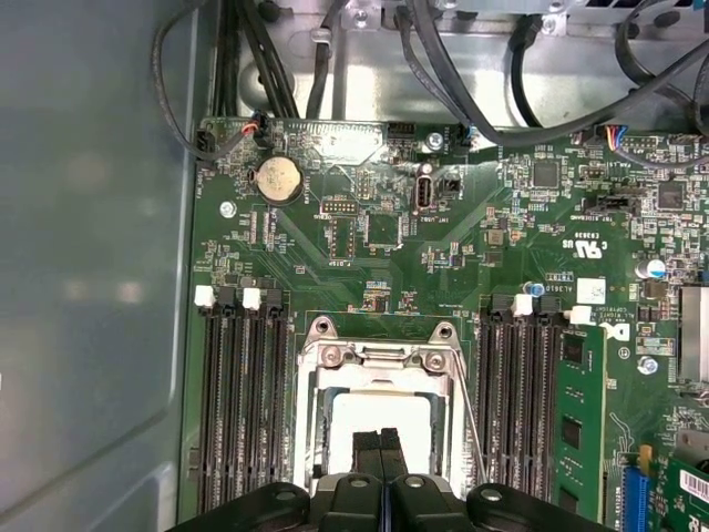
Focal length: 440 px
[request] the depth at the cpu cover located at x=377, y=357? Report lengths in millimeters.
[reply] Around 194 millimeters.
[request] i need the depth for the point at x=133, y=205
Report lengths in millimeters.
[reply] Estimated at 156 millimeters.
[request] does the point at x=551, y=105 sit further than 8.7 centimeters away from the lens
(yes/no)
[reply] yes
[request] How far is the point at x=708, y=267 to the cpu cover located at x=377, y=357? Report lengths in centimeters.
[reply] The distance is about 15.7 centimeters.
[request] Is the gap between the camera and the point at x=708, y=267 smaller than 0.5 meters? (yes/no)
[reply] yes
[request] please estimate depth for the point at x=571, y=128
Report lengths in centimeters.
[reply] I'd say 19.3 centimeters.
